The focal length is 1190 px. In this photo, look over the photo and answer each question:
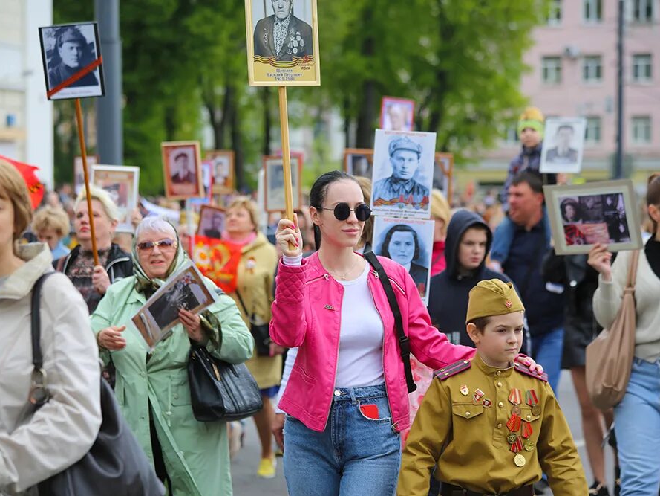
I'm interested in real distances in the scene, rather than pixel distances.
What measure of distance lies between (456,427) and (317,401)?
1.87ft

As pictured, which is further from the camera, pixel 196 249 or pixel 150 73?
pixel 150 73

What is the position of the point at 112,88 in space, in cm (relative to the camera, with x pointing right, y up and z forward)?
(-197, 145, 1073)

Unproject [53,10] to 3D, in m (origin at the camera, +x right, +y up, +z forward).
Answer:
(-6.74, 5.76, 28.78)

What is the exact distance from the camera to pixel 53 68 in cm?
674

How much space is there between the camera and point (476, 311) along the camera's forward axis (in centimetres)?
488

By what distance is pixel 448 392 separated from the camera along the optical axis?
480 cm

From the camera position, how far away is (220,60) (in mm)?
29352

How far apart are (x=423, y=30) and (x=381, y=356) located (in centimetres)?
3153

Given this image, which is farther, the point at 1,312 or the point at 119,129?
the point at 119,129

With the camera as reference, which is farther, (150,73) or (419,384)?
(150,73)

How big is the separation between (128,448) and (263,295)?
19.1ft

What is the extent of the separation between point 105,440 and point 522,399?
1901mm

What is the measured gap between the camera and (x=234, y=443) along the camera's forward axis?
9002 mm

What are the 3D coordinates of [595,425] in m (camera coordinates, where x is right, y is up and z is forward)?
(1.87, -1.25, 8.35)

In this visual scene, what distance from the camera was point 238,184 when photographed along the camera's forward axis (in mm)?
38225

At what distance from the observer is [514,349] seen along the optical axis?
15.7 feet

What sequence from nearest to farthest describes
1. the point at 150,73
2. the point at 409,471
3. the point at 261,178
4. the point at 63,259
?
1. the point at 409,471
2. the point at 63,259
3. the point at 261,178
4. the point at 150,73

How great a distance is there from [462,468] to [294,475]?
26.8 inches

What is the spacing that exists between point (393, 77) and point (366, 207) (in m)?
30.7

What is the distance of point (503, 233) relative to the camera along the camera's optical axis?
28.0 feet

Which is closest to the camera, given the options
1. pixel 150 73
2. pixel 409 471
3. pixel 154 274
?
pixel 409 471

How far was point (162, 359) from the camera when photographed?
17.7ft
